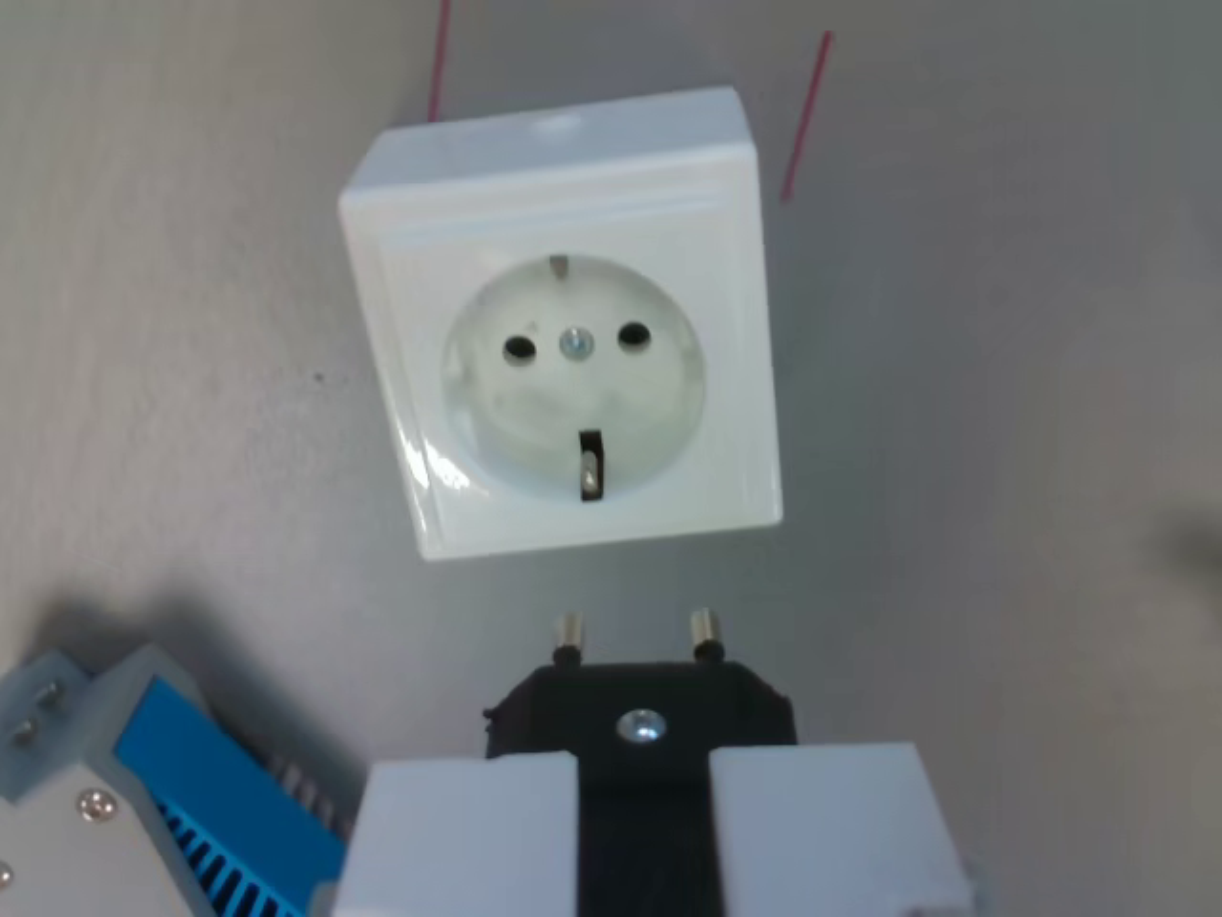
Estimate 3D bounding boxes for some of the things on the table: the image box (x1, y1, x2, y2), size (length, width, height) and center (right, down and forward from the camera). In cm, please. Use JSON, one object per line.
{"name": "white power socket", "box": [340, 90, 781, 558], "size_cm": [6.0, 5.8, 5.1], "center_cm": [-0.5, -2.5, 19.4]}

